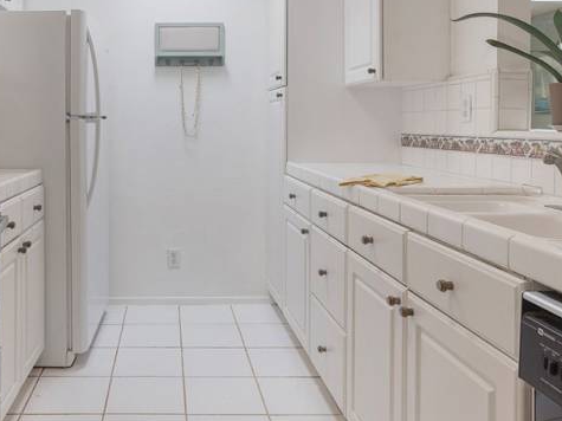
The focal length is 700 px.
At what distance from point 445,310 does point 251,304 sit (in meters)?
2.89

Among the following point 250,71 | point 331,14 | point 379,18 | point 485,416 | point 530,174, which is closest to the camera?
point 485,416

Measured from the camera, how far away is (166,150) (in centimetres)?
431

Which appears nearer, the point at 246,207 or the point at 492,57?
the point at 492,57

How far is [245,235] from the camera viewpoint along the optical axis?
173 inches

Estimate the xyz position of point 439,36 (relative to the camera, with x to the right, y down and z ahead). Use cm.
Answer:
(69, -76, 301)

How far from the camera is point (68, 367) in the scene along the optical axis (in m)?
3.17

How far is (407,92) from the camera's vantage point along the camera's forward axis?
3.53m

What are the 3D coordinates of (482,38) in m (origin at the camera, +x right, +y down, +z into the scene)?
(0.77, -0.66, 2.66)

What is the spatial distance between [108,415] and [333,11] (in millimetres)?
2249

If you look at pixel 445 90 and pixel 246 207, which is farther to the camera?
pixel 246 207

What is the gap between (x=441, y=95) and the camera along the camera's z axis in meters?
3.06

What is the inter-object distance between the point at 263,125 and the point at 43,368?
1965 millimetres

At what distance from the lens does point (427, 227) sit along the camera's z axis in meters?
1.66

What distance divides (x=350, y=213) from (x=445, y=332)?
87cm

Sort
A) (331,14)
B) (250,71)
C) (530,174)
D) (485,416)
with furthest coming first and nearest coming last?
(250,71), (331,14), (530,174), (485,416)

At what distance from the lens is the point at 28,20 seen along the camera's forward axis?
303 cm

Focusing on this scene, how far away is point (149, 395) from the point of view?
2.88 m

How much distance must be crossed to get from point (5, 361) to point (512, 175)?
187 cm

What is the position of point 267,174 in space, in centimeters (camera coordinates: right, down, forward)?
(-8, -22, 418)

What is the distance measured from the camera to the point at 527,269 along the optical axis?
119 centimetres

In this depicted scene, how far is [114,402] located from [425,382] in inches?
61.7

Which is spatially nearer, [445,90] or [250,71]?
[445,90]
